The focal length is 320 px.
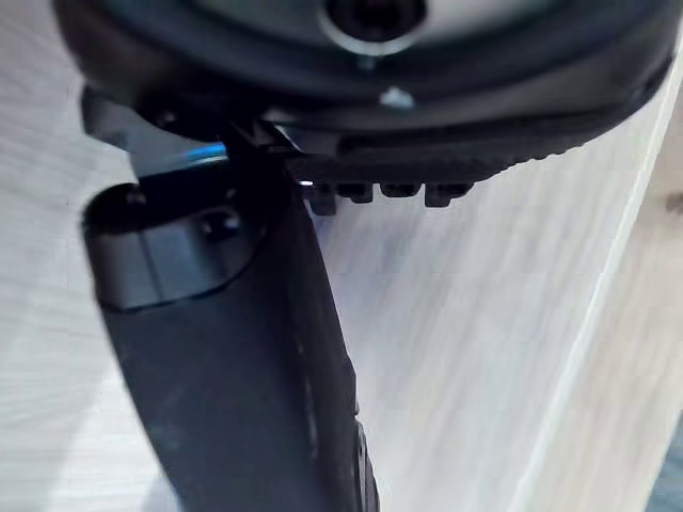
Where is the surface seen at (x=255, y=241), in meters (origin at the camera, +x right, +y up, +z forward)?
(-0.013, 0.003, 0.046)

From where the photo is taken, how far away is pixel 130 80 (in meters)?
0.05

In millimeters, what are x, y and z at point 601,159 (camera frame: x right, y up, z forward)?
(111, 45, 142)

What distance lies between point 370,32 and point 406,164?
3.0 centimetres

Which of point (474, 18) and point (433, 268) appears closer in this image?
point (474, 18)

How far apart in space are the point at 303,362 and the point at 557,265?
0.14m

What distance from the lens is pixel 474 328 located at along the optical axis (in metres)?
0.16

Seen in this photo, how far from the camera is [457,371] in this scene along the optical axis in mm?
156

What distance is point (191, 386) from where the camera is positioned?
0.157 ft

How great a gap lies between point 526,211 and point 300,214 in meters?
0.13

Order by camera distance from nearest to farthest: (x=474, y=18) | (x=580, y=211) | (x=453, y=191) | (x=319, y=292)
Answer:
(x=474, y=18) → (x=319, y=292) → (x=453, y=191) → (x=580, y=211)

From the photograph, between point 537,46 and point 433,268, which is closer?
point 537,46

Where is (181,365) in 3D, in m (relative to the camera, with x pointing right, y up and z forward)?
(-0.024, -0.015, 0.047)

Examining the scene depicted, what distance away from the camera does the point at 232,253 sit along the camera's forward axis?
0.142ft

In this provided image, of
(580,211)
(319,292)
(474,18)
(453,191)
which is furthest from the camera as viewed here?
(580,211)

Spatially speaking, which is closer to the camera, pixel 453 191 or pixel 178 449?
pixel 178 449

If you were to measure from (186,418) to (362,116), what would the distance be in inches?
2.11

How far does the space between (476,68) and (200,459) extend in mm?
71

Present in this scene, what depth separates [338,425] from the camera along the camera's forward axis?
6.4 cm

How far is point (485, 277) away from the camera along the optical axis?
158mm

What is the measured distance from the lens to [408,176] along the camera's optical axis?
7.4cm

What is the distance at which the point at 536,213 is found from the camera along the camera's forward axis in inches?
5.96

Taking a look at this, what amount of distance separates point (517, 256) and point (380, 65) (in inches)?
5.34
